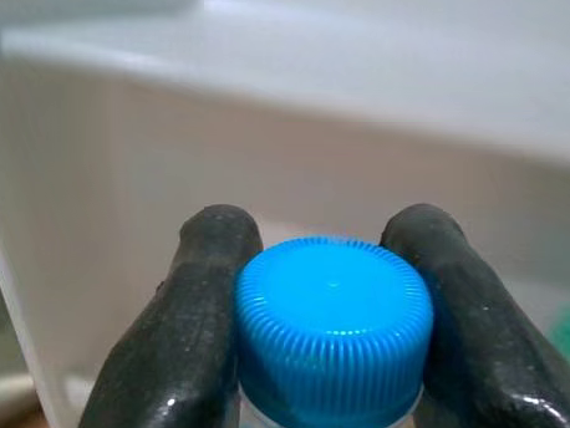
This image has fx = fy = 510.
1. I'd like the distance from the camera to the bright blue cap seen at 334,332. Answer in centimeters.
6.4 centimeters.
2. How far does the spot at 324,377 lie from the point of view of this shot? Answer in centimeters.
6.4 centimeters.
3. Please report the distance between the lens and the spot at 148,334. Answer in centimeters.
6.2 centimeters.
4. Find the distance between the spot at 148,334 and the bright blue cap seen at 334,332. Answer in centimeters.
2.4 centimeters.
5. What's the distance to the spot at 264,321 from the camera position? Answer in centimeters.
6.7 centimeters.
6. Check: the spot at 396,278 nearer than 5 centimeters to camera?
No.
